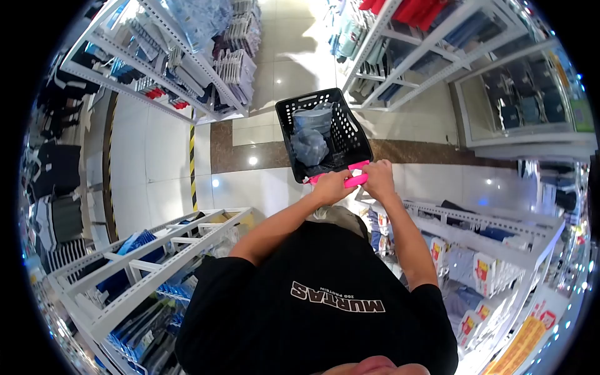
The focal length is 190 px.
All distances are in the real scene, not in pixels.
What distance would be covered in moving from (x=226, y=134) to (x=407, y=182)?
5.613 feet

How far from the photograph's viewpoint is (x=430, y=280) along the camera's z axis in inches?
13.99

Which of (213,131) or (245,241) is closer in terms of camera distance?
(245,241)

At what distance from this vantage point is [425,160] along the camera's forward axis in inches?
65.91

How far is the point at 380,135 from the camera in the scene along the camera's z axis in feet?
5.232

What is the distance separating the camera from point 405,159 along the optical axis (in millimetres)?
1630

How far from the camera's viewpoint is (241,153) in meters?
1.516

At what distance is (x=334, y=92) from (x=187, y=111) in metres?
1.501

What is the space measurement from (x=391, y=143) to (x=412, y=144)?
0.239 m

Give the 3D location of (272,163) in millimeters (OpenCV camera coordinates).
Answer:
(-336, -303, 1556)

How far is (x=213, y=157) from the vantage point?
1483 mm

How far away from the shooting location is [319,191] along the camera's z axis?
48.1 cm

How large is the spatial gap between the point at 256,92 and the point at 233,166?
667 millimetres

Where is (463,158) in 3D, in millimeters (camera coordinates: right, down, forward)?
(1855, -510, 1769)

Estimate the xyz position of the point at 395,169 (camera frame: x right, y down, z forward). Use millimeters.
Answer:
(781, -294, 1675)

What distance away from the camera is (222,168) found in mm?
1498

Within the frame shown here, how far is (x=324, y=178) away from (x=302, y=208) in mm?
109

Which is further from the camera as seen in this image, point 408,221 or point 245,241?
point 408,221

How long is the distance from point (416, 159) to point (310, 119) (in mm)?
1140

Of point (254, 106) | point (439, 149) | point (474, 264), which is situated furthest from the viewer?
point (439, 149)

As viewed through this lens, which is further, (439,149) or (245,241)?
(439,149)

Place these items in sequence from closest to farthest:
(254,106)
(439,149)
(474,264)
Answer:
(474,264) < (254,106) < (439,149)

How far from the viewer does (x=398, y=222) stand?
438mm
